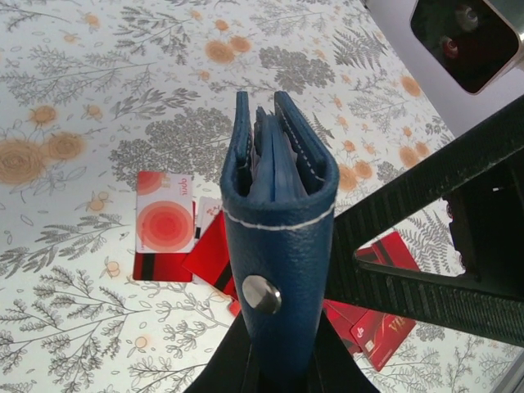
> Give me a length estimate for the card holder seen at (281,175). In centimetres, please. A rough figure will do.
I'd guess 6cm.
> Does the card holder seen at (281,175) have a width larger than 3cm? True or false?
false
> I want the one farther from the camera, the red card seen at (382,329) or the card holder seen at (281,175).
The red card is the farther one.
